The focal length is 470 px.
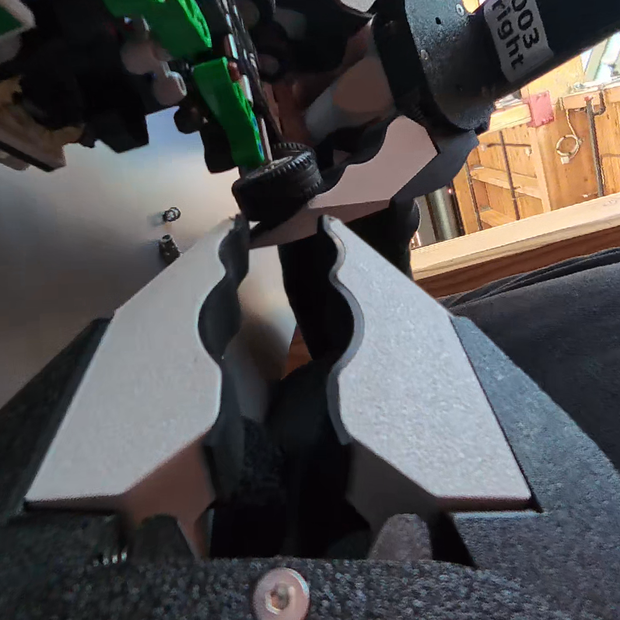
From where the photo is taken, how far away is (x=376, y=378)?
0.08 meters

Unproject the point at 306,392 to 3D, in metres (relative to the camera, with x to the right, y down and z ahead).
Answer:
(-0.004, 0.059, 0.354)

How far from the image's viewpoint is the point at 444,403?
8.0 centimetres

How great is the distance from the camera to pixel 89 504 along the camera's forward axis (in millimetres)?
64

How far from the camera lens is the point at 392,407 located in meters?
0.08

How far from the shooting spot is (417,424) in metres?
0.08

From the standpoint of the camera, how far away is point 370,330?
0.308 ft

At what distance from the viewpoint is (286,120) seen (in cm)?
23.6

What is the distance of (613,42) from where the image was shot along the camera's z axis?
4.64m

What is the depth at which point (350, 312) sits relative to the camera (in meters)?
0.10
